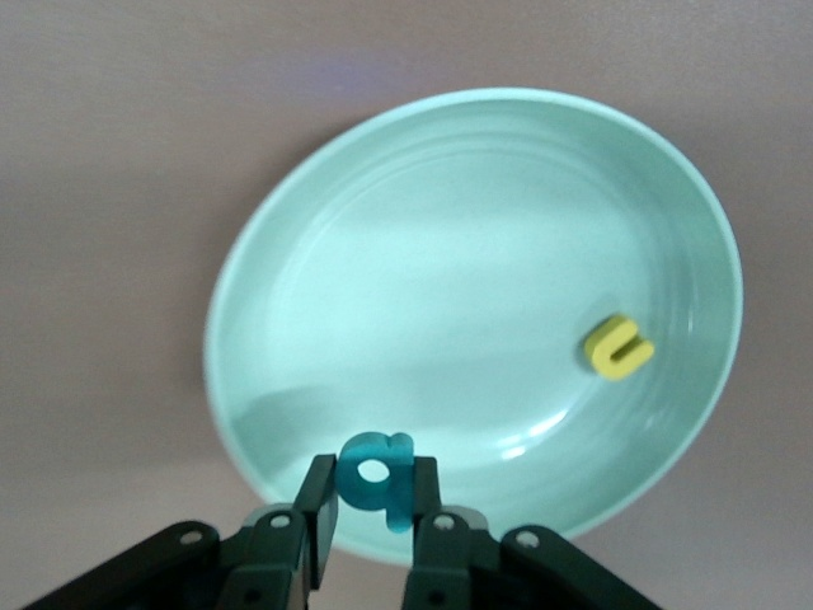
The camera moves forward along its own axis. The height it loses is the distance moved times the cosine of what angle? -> 24°
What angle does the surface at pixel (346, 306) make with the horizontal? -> 2°
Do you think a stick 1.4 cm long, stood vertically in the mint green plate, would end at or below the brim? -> yes
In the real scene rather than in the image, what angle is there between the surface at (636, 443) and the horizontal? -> 37°
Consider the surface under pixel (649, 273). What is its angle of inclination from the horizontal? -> 24°
